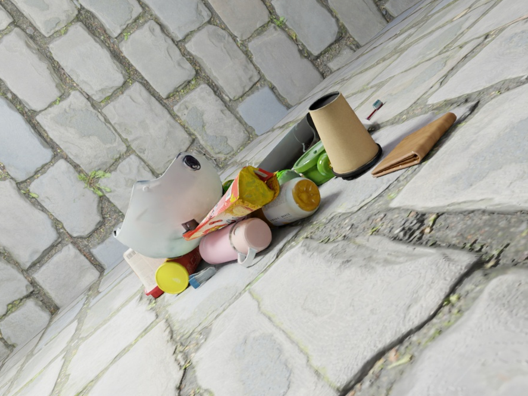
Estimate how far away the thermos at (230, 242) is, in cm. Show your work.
Edge pixels: (202, 258), (271, 231)
True size across the line of sight ~ 13.6 cm
Size in pixels = sqrt((271 - 202)**2 + (258 - 231)**2) = 74 px
Focal length ~ 550 px
Distance from the camera = focal length * true size / size in pixels = 550 * 13.6 / 74 = 101.1 cm
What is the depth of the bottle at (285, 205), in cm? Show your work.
Edge pixels: (270, 224), (313, 182)
True size across the line of sight ~ 10.8 cm
Size in pixels = sqrt((313 - 270)**2 + (224 - 182)**2) = 60 px
Distance from the camera = focal length * true size / size in pixels = 550 * 10.8 / 60 = 99.0 cm
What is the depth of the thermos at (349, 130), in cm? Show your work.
Edge pixels: (315, 101), (366, 171)
True size across the line of sight ~ 14.7 cm
Size in pixels = sqrt((366 - 315)**2 + (171 - 101)**2) = 87 px
Distance from the camera = focal length * true size / size in pixels = 550 * 14.7 / 87 = 92.9 cm
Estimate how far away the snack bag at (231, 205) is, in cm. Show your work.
Edge pixels: (253, 166), (188, 240)
True size across the line of sight ~ 17.5 cm
Size in pixels = sqrt((253 - 188)**2 + (240 - 166)**2) = 98 px
Distance from the camera = focal length * true size / size in pixels = 550 * 17.5 / 98 = 98.2 cm
